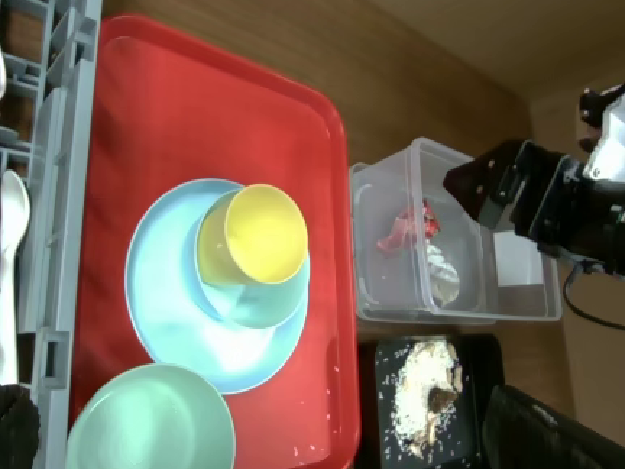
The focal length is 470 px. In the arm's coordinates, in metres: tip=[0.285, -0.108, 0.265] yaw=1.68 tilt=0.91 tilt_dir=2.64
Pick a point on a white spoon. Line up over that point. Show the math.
White spoon: pixel (12, 271)
Where the gripper would land: (41, 378)
Offset right in the picture ≈ -0.012 m
Offset up in the picture ≈ 0.064 m
Picture right, in the arm's axes = (cos(yaw), sin(yaw)) = (cos(1.68), sin(1.68)) = (-0.109, 0.994)
Picture up, in the arm's axes = (-sin(yaw), cos(yaw)) = (-0.994, -0.109)
Move = offset right · picture right + offset up · picture up = -0.012 · (-0.109, 0.994) + 0.064 · (-0.994, -0.109) = (-0.062, -0.019) m
New position = tip + move = (0.285, -0.108) + (-0.062, -0.019) = (0.223, -0.127) m
Distance to move = √((-0.062)² + (-0.019)²) = 0.065 m
Lined up before moving (within 0.02 m)? 0.065 ≥ 0.02, so no
